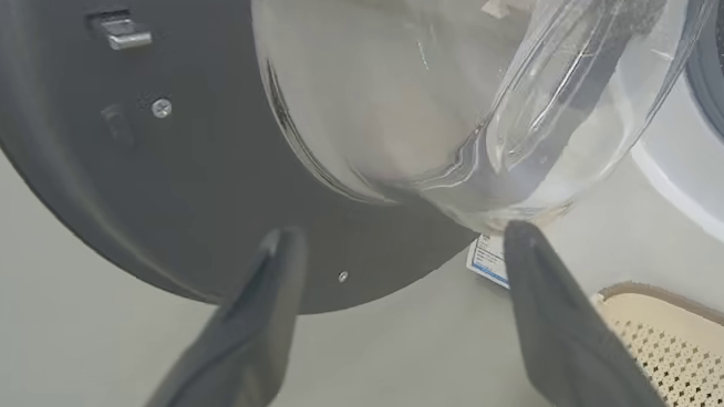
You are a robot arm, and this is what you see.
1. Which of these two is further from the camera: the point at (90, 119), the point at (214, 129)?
the point at (214, 129)
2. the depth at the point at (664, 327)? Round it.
58 cm
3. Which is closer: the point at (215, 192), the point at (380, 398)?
the point at (215, 192)
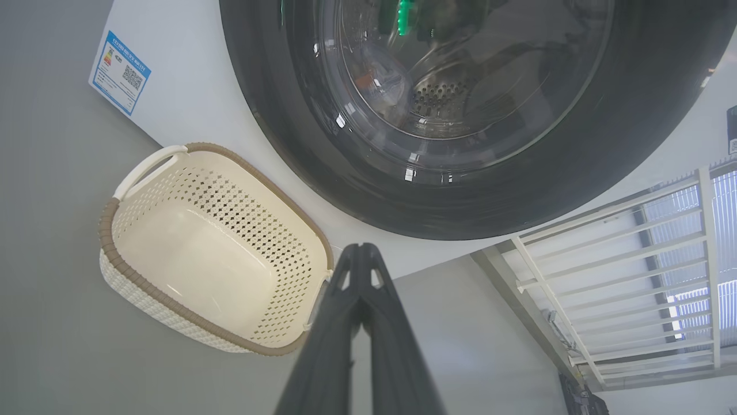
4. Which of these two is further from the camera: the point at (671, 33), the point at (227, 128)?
the point at (227, 128)
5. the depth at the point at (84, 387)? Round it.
30 cm
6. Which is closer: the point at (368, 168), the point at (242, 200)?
the point at (368, 168)
